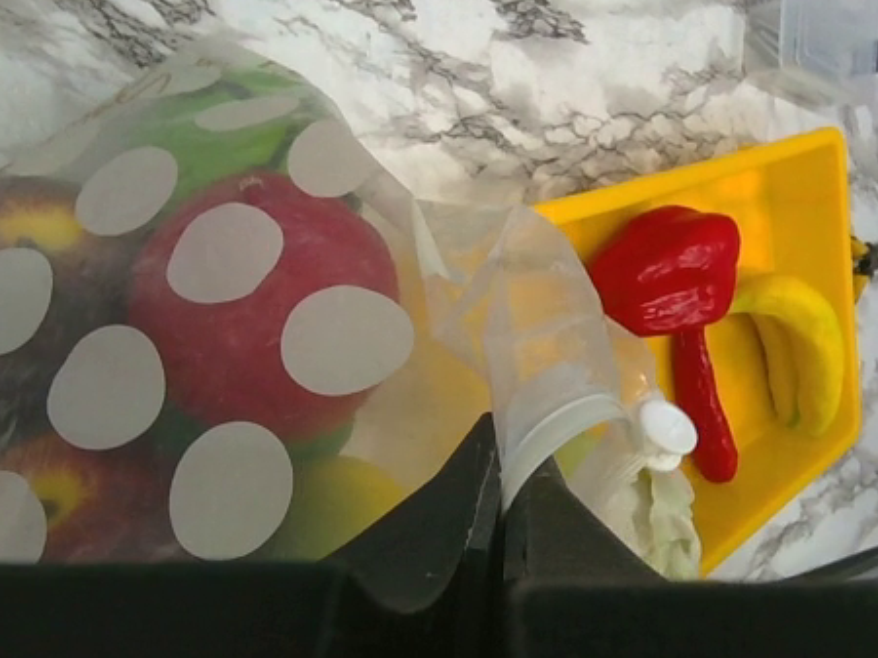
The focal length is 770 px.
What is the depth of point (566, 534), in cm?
8.9
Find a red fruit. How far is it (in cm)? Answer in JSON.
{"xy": [219, 352], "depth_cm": 17.2}
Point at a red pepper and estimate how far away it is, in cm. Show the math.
Position in the image: (662, 278)
Endpoints: (654, 209), (680, 329)
Span in the image = √((680 - 654)² + (329 - 209)²) = 123 px
Physical span ≈ 7.3 cm
Depth = focal length · physical span / span in the image = 770 · 7.3 / 123 = 45.7 cm
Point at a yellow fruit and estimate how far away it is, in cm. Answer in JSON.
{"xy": [779, 297], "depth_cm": 51.8}
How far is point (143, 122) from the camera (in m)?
0.24
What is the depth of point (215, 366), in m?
0.17
